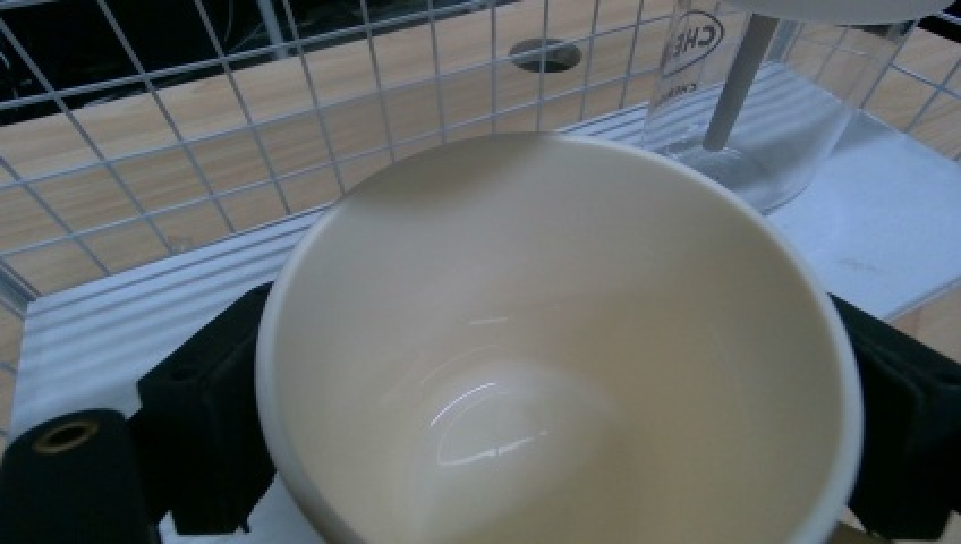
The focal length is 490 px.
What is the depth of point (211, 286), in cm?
19.1
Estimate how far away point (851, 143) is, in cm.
23.9
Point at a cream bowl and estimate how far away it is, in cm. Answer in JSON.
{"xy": [545, 341], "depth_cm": 12.2}
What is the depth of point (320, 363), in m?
0.082
